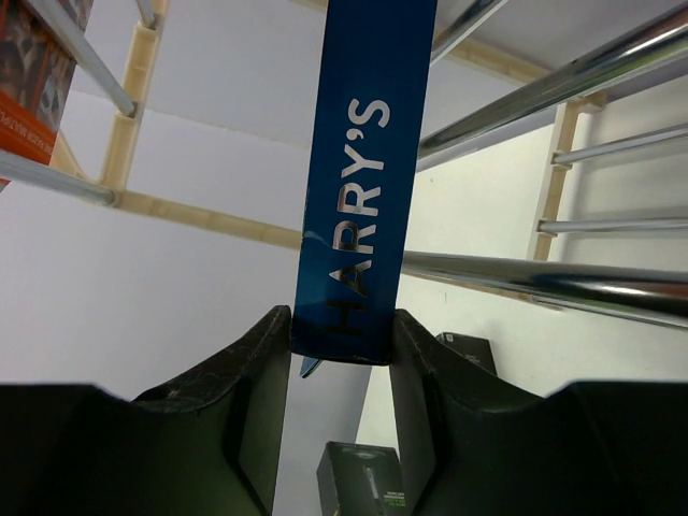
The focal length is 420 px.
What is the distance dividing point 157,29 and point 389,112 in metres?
0.218

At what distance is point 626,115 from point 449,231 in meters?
0.261

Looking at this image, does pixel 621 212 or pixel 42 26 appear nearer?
pixel 42 26

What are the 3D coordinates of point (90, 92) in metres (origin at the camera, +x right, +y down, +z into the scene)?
(-0.376, -0.245, 0.627)

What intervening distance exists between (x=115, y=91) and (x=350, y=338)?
0.196 metres

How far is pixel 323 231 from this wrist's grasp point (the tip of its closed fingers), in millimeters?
32

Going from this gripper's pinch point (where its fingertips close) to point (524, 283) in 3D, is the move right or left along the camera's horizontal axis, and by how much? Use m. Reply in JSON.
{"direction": "right", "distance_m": 0.055}

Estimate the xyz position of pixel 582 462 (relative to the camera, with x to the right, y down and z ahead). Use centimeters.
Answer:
(1.8, 1.6, 3.2)

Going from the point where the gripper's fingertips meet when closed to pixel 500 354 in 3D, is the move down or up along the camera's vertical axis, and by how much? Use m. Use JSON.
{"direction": "down", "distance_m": 0.076}

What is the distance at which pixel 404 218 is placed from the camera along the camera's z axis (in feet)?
0.432

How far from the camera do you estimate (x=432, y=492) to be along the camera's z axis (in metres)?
0.072

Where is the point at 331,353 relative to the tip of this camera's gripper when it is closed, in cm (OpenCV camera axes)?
(0.0, 1.2, -1.5)

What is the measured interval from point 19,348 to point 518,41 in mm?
747

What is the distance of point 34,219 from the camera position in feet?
2.036

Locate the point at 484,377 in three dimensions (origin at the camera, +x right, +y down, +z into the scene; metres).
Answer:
(0.028, 0.024, 0.083)

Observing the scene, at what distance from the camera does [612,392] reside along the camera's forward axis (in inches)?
1.29

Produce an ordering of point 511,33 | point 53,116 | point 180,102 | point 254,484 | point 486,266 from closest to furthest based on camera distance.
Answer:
1. point 254,484
2. point 486,266
3. point 53,116
4. point 511,33
5. point 180,102

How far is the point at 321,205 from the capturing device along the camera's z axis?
5.16 inches

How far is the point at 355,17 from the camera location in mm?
125

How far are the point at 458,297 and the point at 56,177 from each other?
0.426 m

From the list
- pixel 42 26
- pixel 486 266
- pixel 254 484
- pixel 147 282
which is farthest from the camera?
pixel 147 282

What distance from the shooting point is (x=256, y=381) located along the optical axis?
0.286 feet

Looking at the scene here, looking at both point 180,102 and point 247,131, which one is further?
point 247,131

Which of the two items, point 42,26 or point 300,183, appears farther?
point 300,183

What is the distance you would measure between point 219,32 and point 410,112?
0.334 m

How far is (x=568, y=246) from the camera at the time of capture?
35.5cm

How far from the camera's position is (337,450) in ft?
1.769
